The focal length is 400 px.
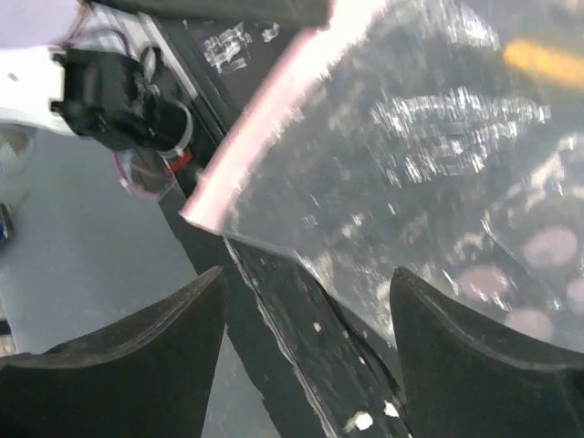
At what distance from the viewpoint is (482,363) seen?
0.217 ft

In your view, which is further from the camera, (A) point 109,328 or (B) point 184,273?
(B) point 184,273

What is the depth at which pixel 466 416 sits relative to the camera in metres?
0.073

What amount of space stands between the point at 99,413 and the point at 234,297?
37.0 cm

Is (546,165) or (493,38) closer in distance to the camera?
(546,165)

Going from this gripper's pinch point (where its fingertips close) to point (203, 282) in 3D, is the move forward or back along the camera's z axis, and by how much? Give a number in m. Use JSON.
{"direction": "back", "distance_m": 0.022}

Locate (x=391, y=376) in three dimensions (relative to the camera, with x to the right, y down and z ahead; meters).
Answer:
(0.086, 0.137, 0.337)

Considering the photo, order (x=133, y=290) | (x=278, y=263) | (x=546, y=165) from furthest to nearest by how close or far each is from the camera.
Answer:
(x=133, y=290)
(x=278, y=263)
(x=546, y=165)

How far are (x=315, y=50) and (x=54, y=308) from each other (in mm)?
597

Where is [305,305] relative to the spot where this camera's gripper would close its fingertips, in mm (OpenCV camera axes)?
(7, 64, 237)

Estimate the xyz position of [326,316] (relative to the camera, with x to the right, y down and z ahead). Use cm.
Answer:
(3.3, 9.2, 37.4)

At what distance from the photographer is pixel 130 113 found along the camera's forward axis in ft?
1.250

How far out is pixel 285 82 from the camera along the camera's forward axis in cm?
17.7

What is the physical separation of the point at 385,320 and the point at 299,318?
3.44 inches

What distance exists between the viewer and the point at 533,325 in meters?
0.284

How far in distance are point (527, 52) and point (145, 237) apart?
455mm

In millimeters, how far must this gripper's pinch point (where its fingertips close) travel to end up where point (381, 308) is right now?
218

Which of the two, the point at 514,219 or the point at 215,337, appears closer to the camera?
the point at 215,337

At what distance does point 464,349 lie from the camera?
0.074 metres

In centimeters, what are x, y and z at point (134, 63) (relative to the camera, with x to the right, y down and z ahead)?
(-15.1, -15.0, 38.8)

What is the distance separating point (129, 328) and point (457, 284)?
0.285 metres

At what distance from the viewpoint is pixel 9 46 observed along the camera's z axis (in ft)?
2.032

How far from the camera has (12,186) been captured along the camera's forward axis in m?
0.696

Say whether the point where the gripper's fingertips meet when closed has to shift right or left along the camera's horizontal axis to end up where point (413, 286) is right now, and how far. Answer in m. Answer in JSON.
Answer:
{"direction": "right", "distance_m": 0.031}

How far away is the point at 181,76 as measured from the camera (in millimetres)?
508

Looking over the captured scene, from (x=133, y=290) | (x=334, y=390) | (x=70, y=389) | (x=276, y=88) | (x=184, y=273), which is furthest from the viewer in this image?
(x=133, y=290)

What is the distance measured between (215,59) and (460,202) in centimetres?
33.2
